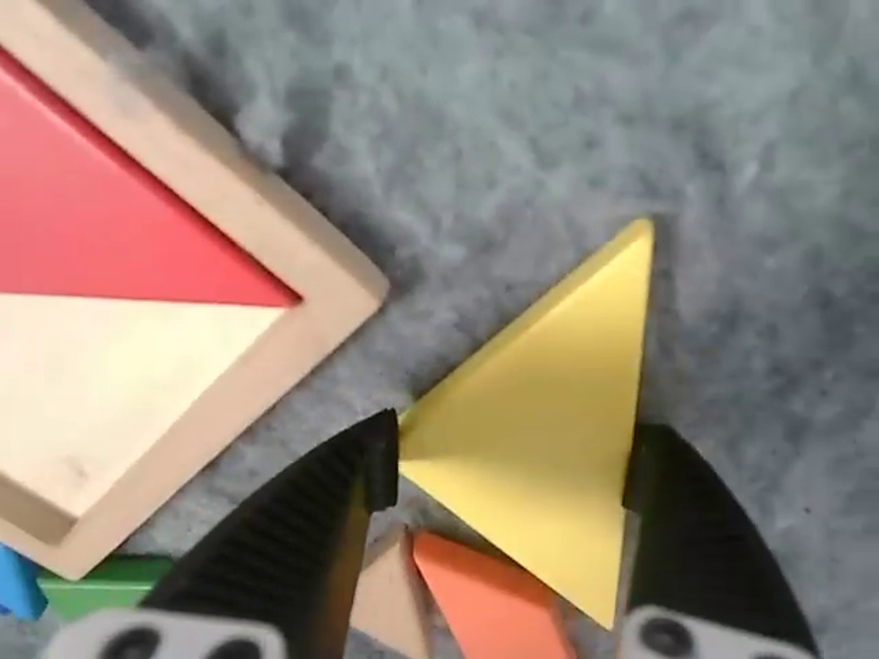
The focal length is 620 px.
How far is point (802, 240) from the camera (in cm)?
9.6
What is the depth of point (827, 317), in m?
0.102
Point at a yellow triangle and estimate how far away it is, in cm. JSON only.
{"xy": [517, 442], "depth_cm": 11.2}
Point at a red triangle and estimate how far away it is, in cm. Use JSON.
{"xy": [92, 227], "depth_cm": 9.6}
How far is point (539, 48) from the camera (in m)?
0.086
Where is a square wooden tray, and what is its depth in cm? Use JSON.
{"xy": [62, 527], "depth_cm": 15.0}
